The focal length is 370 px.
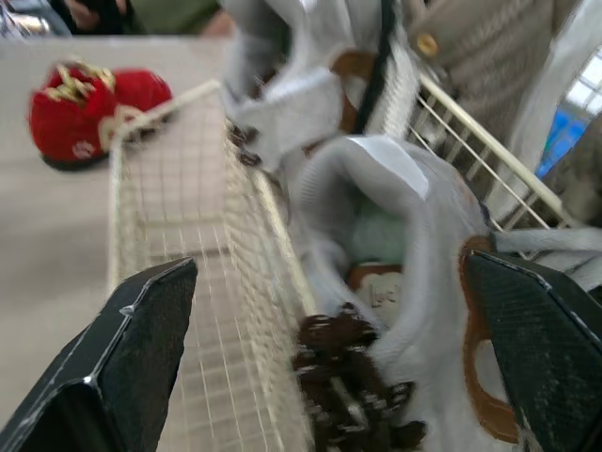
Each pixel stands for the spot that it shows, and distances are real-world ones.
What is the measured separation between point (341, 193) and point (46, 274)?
23.6cm

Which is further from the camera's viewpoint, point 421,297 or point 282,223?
point 282,223

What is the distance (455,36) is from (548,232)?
7.8 centimetres

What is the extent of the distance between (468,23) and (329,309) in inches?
4.41

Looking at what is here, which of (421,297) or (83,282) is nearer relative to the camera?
(421,297)

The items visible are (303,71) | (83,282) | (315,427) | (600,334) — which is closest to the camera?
(600,334)

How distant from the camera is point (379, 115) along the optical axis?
14.9 centimetres

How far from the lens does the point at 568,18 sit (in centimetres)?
13.7

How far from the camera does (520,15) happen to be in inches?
5.03

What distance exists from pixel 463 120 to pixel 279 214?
0.080 metres

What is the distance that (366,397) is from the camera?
0.289ft

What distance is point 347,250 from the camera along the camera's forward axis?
0.435 ft

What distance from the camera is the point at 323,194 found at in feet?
0.413

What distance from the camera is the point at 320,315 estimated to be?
10.3 cm

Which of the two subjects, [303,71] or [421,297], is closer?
[421,297]

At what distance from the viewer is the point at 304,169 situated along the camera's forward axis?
0.130m

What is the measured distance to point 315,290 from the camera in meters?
0.118

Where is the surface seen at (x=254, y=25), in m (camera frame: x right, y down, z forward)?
(-0.017, -0.076, 0.139)

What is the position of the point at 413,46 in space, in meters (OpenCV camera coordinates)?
(0.045, -0.072, 0.146)

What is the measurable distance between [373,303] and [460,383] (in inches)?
1.32

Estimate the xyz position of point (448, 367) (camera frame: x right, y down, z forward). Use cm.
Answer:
(3.9, 3.7, 9.7)

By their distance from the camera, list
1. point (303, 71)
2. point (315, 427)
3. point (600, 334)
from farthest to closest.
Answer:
point (303, 71)
point (315, 427)
point (600, 334)

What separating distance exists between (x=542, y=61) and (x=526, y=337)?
4.75 inches
